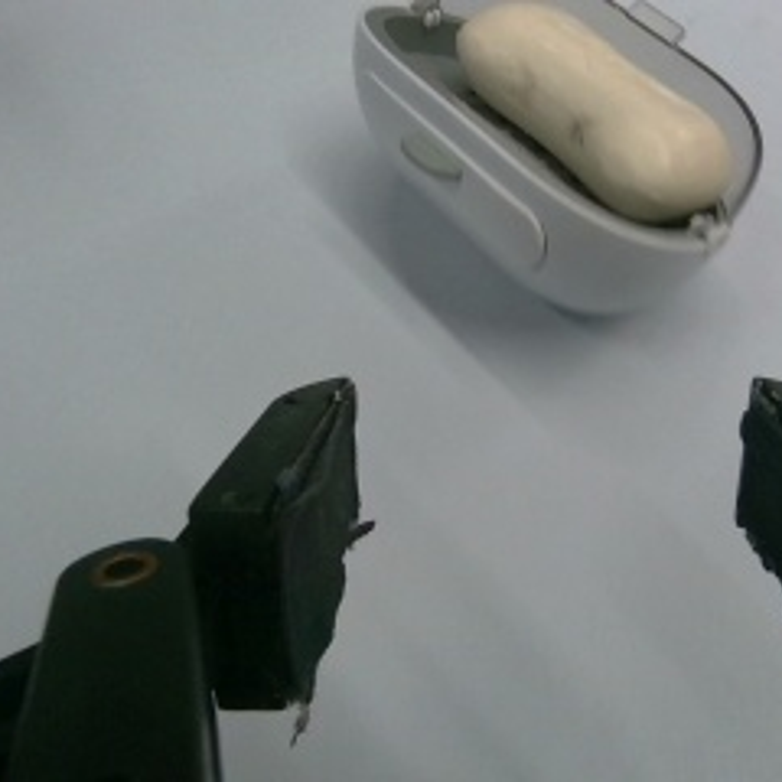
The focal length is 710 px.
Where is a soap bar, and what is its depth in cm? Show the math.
Location: (637, 141)
Endpoints: (557, 158), (626, 63)
Size in pixels = √((626 - 557)² + (158 - 63)²) = 117 px
Real size ≈ 3.2 cm
Distance = focal length × real size / size in pixels = 710 × 3.2 / 117 = 19.4 cm
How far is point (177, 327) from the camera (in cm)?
22.1
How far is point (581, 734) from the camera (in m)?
0.17
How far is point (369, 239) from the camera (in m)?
0.24
